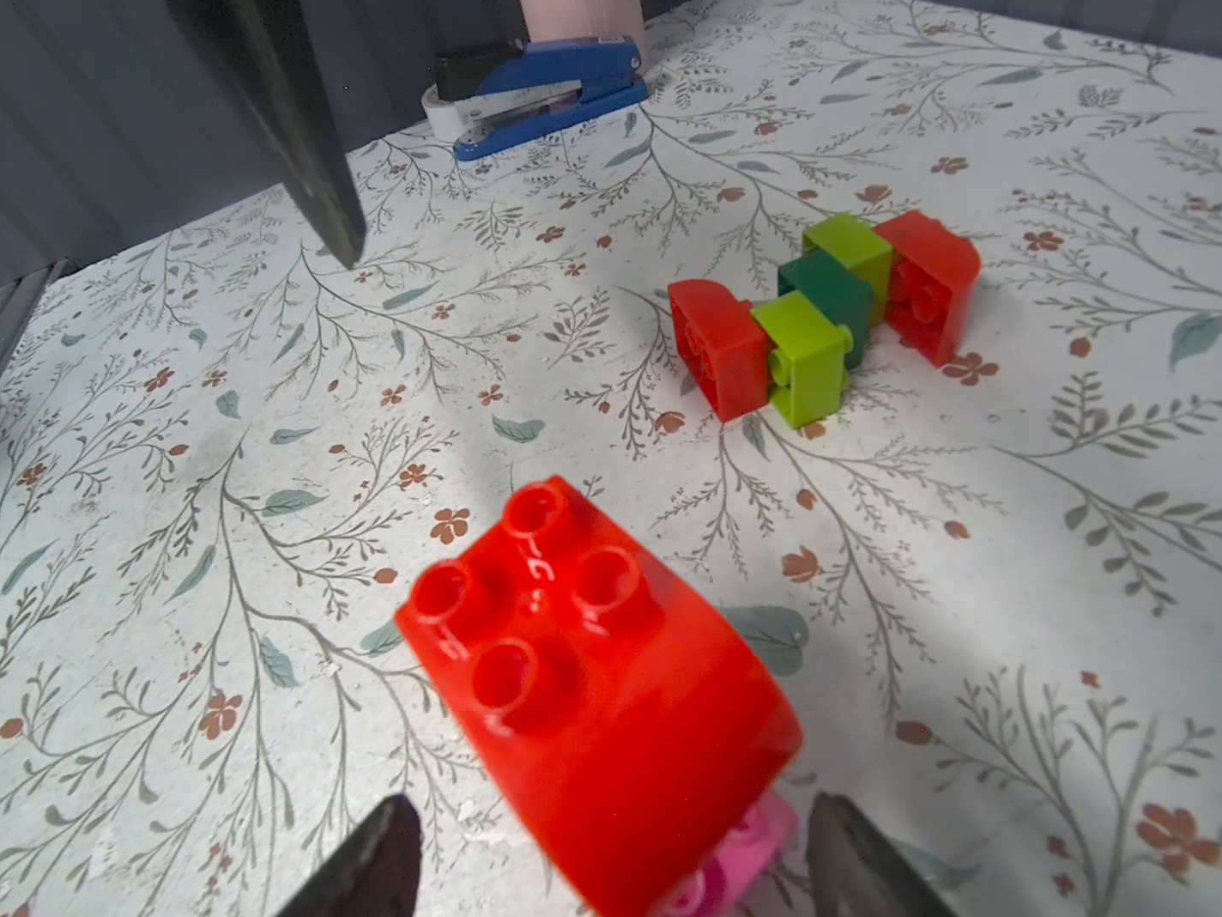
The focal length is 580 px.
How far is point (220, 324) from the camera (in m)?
0.373
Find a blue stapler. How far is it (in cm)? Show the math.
Position in the image: (516, 91)
Opposite edges: (427, 117), (635, 47)
Size in pixels = sqrt((635 - 427)^2 + (117 - 47)^2) = 219 px
Physical size: about 17.5 cm
Depth = focal length * physical size / size in pixels = 580 * 17.5 / 219 = 46.3 cm
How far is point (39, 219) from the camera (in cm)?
50.2
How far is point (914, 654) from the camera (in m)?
0.157
